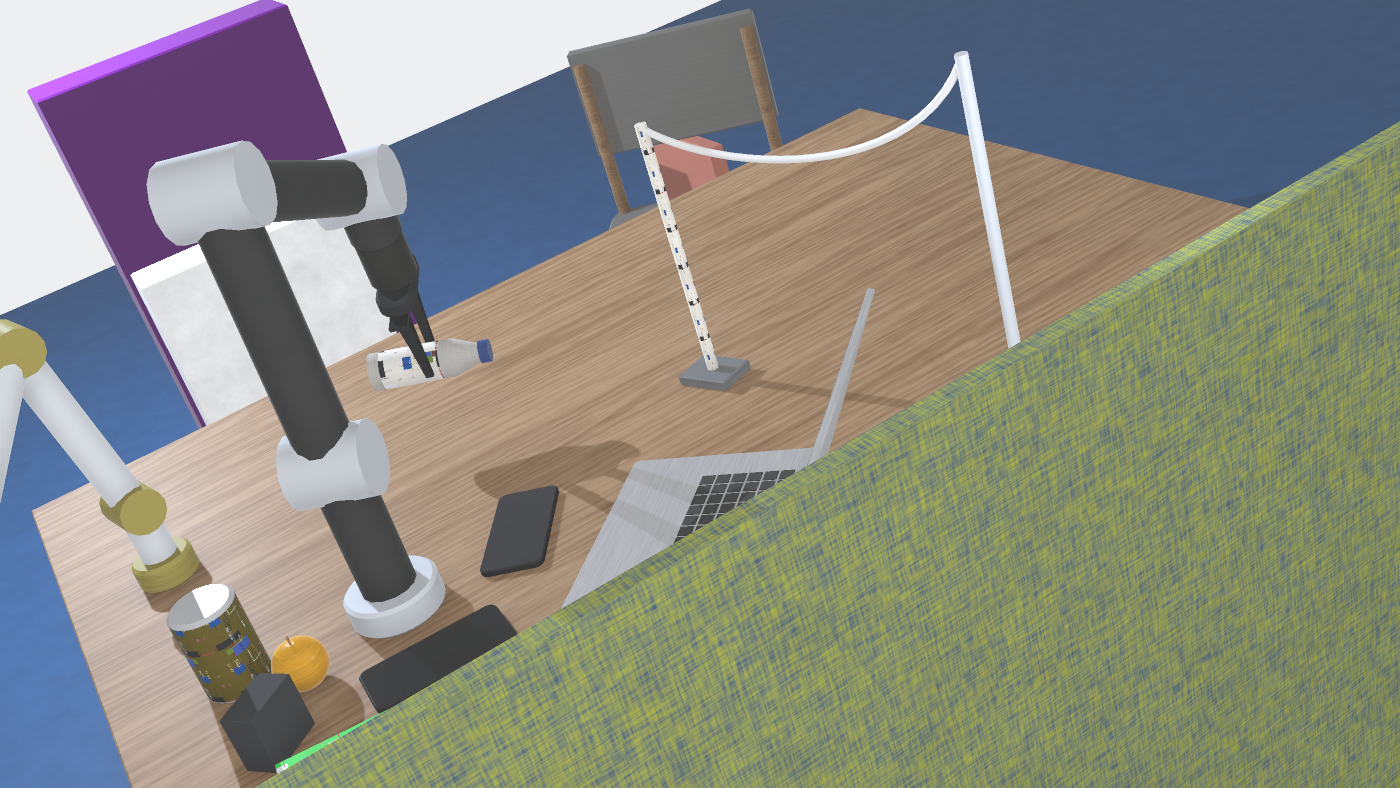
Input: Distance from the point at <782, 289> to the box at <267, 722>? Measure in m.
Output: 0.96 m
Input: From where this photo was taken, how far away is the box at <267, 722>? Measure in m.
Output: 1.44 m
Input: So is the can at <218, 641> further from the camera than 3 m, would you say?
Output: no
Input: Give the depth of the point at <593, 581> relative to the camera. Measure in m.
Output: 1.57 m
Input: Estimate depth: the phone at <435, 657>. Measure in m.
Output: 1.54 m
